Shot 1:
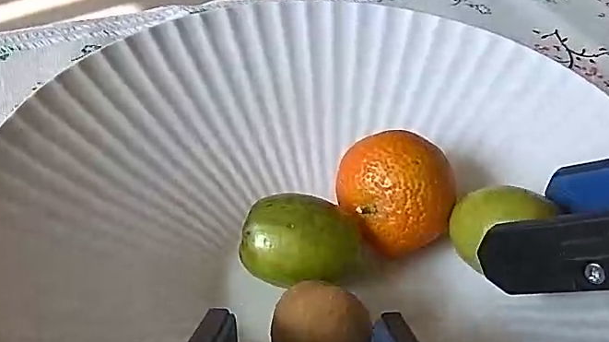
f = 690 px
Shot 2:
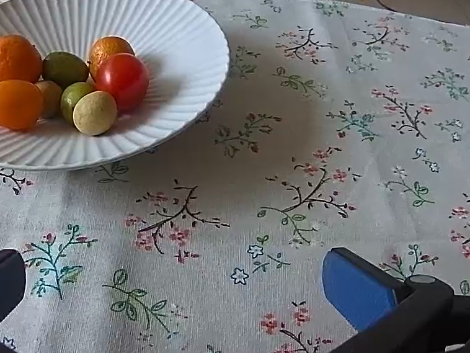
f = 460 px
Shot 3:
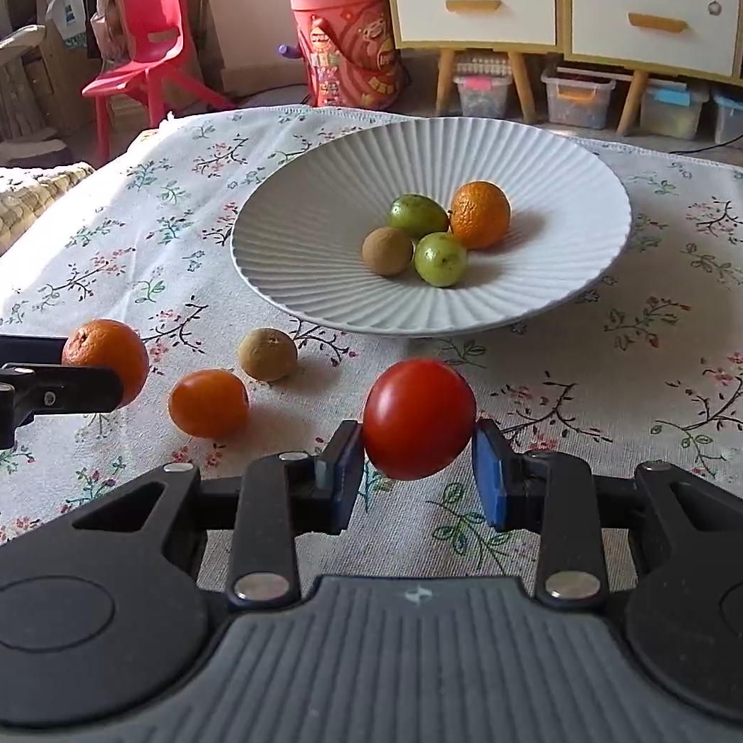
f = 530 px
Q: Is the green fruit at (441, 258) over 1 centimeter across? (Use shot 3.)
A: Yes.
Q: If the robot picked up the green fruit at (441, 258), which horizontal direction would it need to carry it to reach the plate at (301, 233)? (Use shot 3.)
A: Left.
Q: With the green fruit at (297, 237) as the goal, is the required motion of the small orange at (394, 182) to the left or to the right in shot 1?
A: Left.
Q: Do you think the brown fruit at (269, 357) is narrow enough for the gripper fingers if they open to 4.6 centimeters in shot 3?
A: Yes.
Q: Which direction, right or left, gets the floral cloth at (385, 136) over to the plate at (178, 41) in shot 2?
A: Left.
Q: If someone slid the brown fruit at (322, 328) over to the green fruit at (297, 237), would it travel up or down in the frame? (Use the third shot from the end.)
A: Up.
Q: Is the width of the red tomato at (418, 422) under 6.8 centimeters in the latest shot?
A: Yes.
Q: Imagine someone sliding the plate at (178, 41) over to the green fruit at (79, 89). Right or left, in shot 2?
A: Left.
